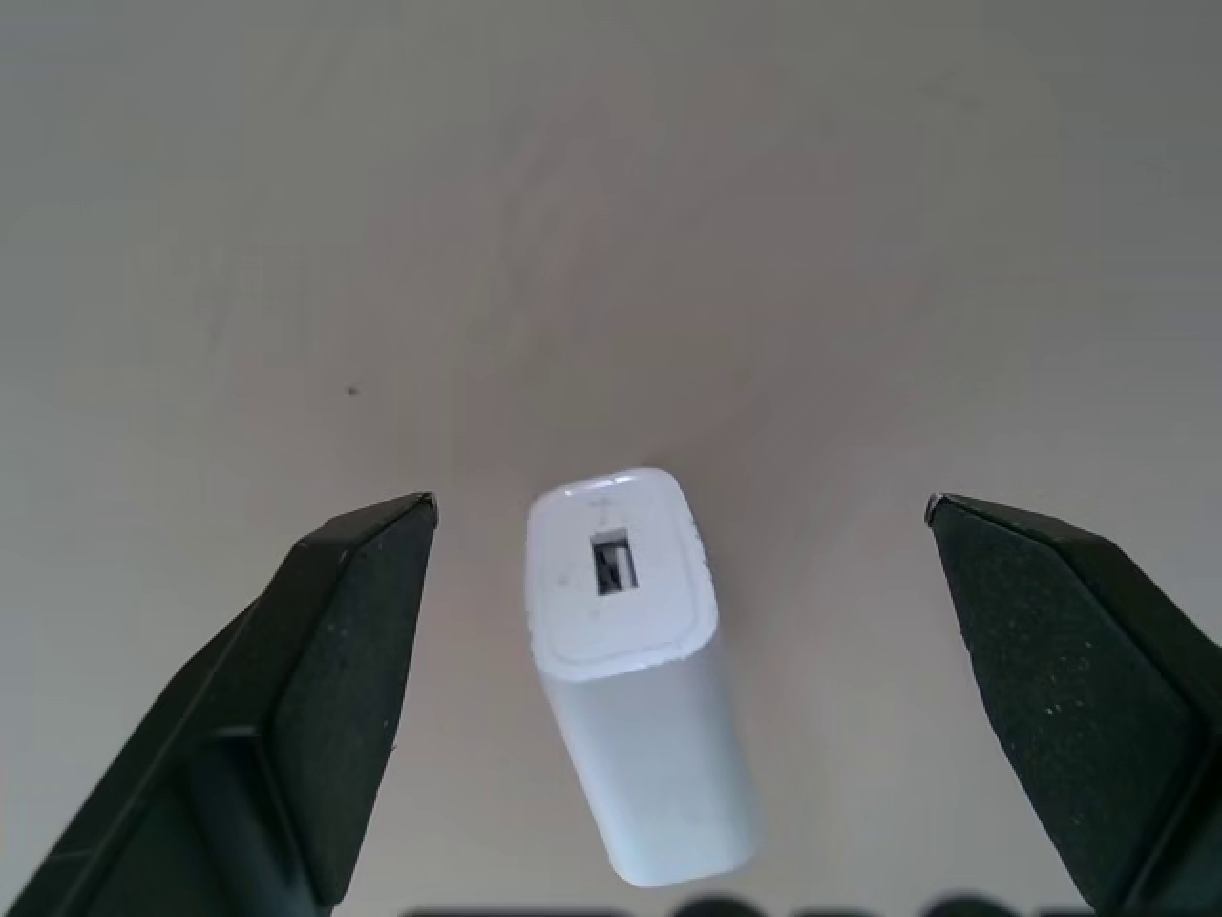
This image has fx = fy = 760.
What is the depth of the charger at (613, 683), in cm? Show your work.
Physical size ≈ 2.2 cm
Edge pixels: (548, 697), (720, 663)
Apparent size = √((720 − 548)² + (697 − 663)²) = 175 px
Depth = focal length × physical size / apparent size = 760 × 2.2 / 175 = 9.6 cm
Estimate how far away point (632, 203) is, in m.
0.10
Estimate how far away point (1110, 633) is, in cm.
6.9
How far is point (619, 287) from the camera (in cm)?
10.5
